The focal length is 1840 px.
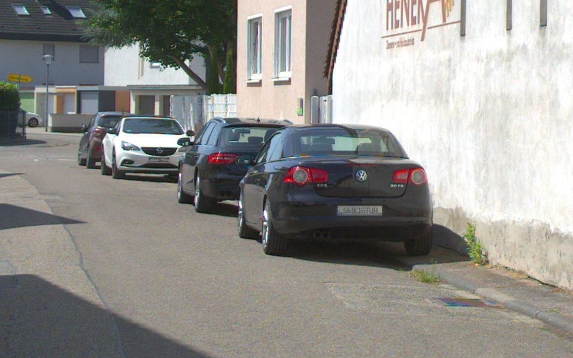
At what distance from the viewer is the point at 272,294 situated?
15154 mm

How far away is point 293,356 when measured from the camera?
11.2 m

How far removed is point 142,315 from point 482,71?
7.05 meters

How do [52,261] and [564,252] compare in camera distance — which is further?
[52,261]

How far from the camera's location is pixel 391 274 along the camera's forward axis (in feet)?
57.8

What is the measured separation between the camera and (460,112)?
20.5m

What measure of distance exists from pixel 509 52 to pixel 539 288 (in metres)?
3.13

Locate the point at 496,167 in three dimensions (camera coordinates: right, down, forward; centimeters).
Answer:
(217, -12, 1891)

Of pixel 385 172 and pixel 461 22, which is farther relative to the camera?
pixel 461 22

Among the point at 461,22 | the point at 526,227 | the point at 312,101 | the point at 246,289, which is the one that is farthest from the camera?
the point at 312,101

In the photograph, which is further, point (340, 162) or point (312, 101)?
point (312, 101)

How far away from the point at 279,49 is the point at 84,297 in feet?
78.1

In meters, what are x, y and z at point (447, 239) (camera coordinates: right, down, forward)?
(1.73, 0.65, 19.84)

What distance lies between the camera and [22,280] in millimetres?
16286

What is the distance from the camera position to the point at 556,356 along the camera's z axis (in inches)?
463

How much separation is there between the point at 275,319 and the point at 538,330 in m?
1.93

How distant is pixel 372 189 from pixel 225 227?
516cm

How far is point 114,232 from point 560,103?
292 inches

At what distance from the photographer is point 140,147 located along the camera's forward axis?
40.8 metres

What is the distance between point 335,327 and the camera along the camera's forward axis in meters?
12.8

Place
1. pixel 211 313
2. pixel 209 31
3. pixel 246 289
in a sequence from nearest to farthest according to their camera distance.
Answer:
pixel 211 313 → pixel 246 289 → pixel 209 31

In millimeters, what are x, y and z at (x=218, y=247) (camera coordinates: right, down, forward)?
(-737, 740, 20024)

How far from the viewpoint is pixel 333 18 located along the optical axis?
34032 mm
